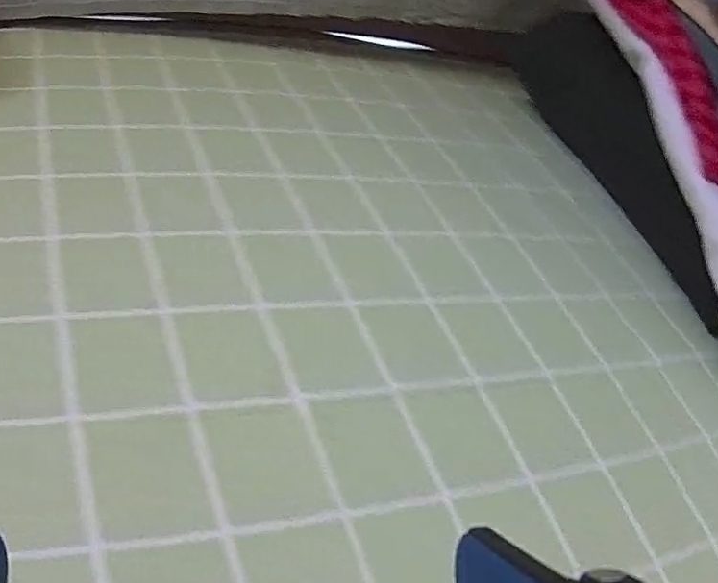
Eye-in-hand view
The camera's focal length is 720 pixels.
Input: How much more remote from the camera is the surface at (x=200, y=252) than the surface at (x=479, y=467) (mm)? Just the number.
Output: 40
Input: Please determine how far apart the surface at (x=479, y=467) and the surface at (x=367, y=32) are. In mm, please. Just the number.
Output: 361
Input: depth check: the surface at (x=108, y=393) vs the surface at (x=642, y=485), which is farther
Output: surface at (x=642, y=485)
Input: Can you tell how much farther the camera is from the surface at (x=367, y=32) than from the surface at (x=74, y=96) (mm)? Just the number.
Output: 152
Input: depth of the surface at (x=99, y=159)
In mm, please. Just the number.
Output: 315
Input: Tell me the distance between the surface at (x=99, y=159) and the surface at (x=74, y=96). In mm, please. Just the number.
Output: 64
